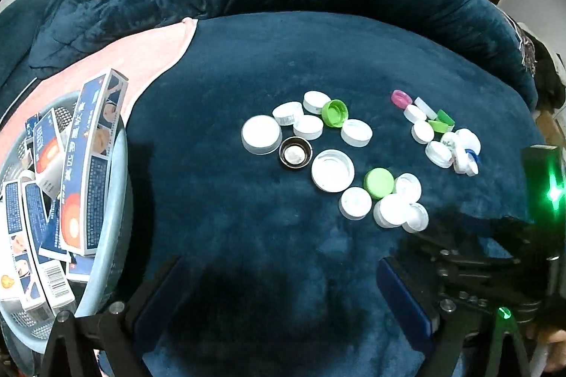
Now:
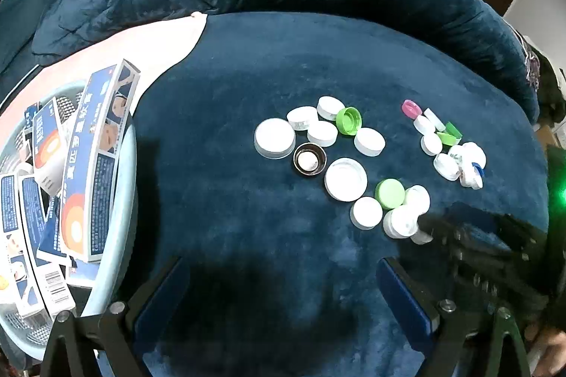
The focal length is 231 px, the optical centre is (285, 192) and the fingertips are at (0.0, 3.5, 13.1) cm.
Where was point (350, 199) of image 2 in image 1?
[338, 189]
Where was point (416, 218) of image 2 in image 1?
[408, 207]
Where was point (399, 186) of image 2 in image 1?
[388, 175]
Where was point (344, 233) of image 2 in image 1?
[332, 223]
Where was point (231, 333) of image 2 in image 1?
[224, 325]
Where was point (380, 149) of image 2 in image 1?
[367, 139]
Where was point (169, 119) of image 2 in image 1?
[161, 123]
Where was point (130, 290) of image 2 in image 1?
[128, 289]
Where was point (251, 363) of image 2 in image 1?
[243, 355]
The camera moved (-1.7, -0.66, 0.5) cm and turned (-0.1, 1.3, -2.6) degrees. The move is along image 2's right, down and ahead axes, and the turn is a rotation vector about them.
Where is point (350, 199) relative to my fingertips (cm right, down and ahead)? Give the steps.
Same point in image 1: (338, 189)
Lens distortion: too large to triangulate
Estimated depth ≈ 20.9 cm
Right of the camera ≈ 6.1 cm
Down from the camera ≈ 0.6 cm
From the fingertips = (right, down, depth) - fingertips = (6.1, 0.6, 20.9) - (0.0, 3.5, 13.1) = (6.1, -2.9, 7.8) cm
Would the fingertips close on that exact spot? no
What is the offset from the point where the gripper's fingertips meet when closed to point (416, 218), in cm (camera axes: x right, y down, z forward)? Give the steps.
Same point in image 1: (408, 207)
Lens distortion: too large to triangulate
Estimated depth ≈ 19.9 cm
Right of the camera ≈ 12.8 cm
Down from the camera ≈ 2.6 cm
From the fingertips = (right, down, depth) - fingertips = (12.8, 2.6, 19.9) - (0.0, 3.5, 13.1) = (12.8, -0.9, 6.8) cm
Would the fingertips close on that exact spot? no
